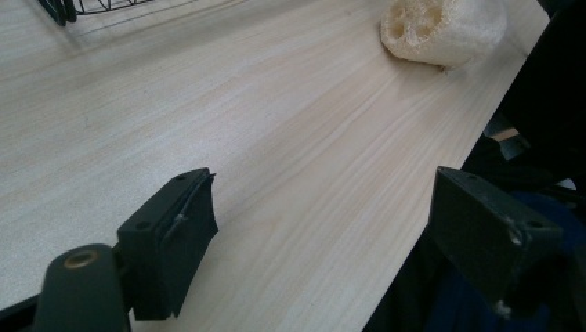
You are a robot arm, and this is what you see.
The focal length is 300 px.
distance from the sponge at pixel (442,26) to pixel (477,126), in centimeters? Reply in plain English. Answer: Roughly 10.2 centimetres.
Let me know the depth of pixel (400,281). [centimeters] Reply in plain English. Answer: Its depth is about 25.2 centimetres.
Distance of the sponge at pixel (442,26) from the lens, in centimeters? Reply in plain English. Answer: Depth: 20.5 centimetres.
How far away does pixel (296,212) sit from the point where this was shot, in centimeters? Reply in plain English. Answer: Close to 16.1 centimetres.
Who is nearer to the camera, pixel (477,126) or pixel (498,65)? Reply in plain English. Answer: Pixel (477,126) is closest.
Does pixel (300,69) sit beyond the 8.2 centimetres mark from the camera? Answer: Yes.
